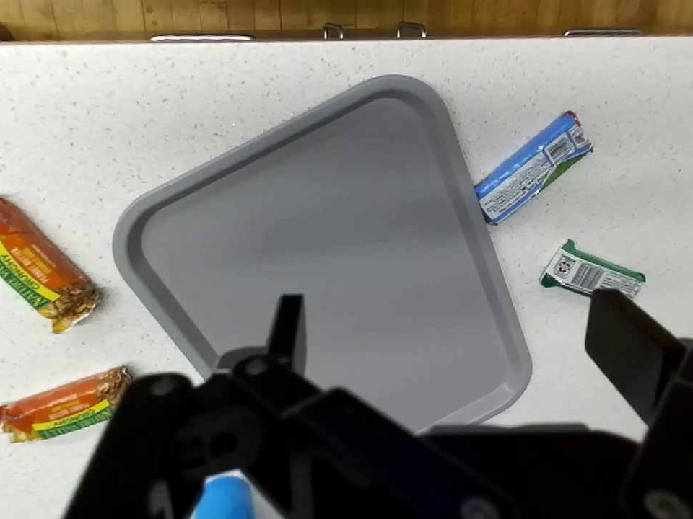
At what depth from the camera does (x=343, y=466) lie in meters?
0.083

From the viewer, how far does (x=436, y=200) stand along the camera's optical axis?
1.616 feet

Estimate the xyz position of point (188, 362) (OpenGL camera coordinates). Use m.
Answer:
(-0.153, -0.100, -0.510)

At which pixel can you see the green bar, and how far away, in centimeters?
[593, 272], 55.4 centimeters

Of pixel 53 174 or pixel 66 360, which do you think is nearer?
pixel 53 174

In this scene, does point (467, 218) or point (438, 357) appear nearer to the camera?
point (467, 218)

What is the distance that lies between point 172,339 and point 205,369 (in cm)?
4.4

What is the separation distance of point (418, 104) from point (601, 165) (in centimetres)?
21.1

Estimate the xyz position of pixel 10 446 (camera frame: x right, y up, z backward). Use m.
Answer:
(-0.320, -0.179, -0.505)

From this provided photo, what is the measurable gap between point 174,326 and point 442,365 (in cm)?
28.9

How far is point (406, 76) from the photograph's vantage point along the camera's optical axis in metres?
0.421

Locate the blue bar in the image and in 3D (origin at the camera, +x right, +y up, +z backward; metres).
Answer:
(530,169), at (0.169, 0.083, -0.483)

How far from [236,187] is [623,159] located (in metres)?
0.378

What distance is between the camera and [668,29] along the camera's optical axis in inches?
56.13

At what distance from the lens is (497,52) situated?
0.446 meters

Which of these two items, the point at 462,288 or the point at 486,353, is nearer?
the point at 462,288

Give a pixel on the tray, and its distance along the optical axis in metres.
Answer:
(328, 252), 0.490 metres

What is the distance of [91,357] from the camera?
1.588 feet

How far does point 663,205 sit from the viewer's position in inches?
22.04

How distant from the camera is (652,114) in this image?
1.667ft
